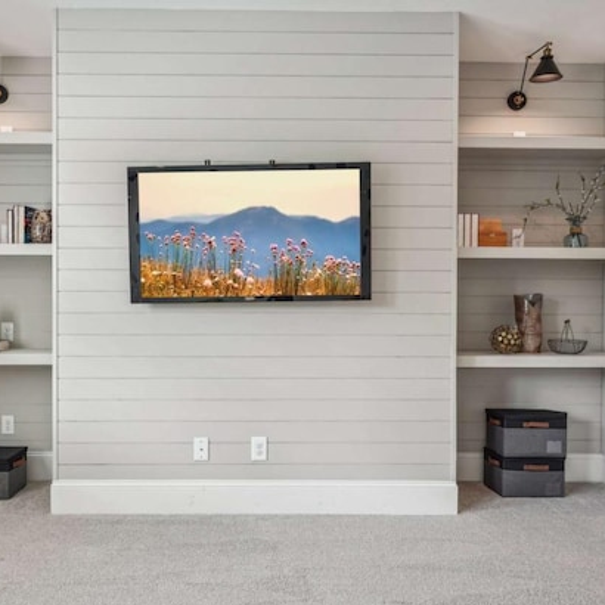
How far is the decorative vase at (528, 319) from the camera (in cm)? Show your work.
Endpoints: (528, 293), (528, 353)
Physical span ~ 35.9 cm
Span in the image = 353 - 293 = 60 px
Focal length ~ 620 px
Distance = focal length * physical span / span in the image = 620 * 35.9 / 60 = 371.0 cm
